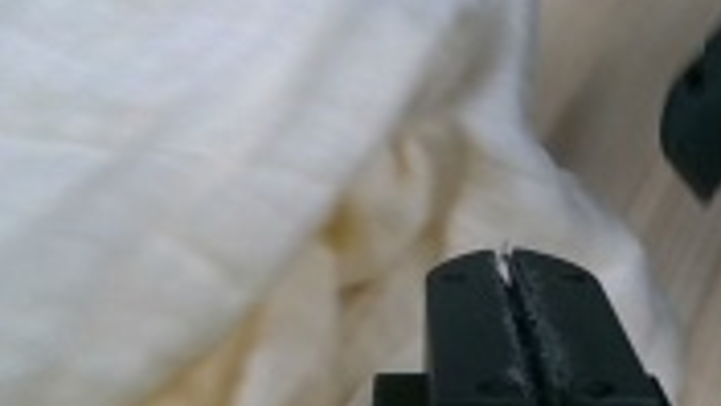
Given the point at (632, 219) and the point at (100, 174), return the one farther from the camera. the point at (632, 219)
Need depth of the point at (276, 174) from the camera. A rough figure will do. about 0.13 metres
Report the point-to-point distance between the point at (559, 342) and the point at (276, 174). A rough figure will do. about 0.06 metres
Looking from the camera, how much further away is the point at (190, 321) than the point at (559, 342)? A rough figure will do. about 0.04 metres
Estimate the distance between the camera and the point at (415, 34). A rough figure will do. about 0.14 metres
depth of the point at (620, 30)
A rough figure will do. about 0.21 metres
